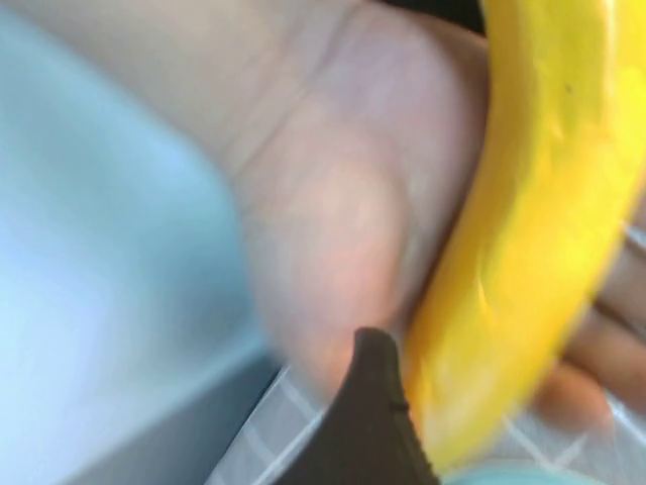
| the spot at 367,381 depth (from camera) | 0.09 meters |
| lens-to-spot at 393,438 distance | 0.07 meters |
| measured depth of the spot at 411,440 | 0.07 meters |
| which nearer the spot at 34,461 or the spot at 643,470 | the spot at 643,470 |
| nearer the camera, the spot at 39,451 or the spot at 362,362 | the spot at 362,362 |
